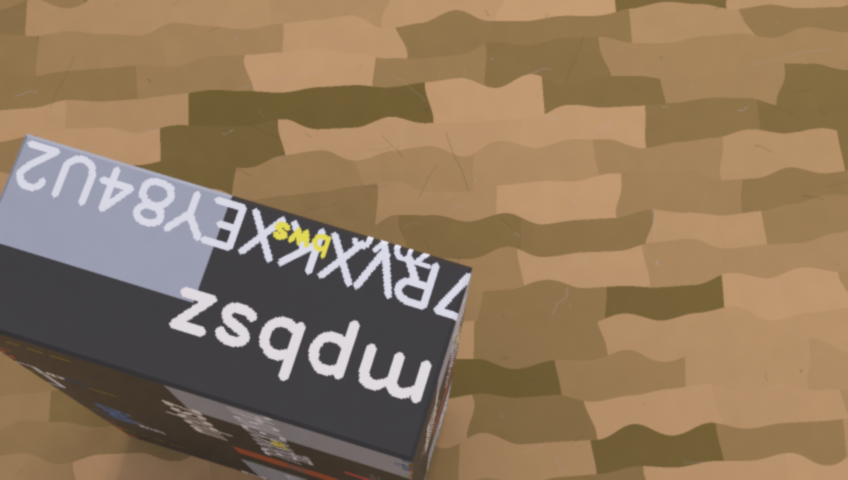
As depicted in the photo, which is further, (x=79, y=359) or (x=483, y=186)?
(x=483, y=186)

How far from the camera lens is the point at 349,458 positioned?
27.4cm

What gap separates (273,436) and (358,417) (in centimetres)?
3.7

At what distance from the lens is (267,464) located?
354 millimetres

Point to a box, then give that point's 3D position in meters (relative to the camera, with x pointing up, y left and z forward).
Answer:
(225,320), at (-0.015, 0.036, 0.251)

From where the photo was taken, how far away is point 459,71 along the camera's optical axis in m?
0.448

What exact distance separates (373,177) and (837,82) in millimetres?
154

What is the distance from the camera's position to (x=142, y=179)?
10.17 inches

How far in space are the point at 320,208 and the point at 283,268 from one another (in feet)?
0.595

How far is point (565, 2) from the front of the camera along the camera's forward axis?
45.4 centimetres

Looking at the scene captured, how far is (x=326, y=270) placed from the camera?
0.254 meters

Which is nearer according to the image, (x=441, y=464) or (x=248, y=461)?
(x=248, y=461)

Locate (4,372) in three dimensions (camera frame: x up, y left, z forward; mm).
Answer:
(-40, 128, 420)

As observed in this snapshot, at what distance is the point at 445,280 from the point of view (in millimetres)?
254

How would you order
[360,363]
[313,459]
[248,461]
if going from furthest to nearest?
[248,461] > [313,459] > [360,363]

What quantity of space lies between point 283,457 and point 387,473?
47 mm

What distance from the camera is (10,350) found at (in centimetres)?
27.4

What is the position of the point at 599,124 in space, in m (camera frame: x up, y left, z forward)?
(0.037, -0.056, 0.443)
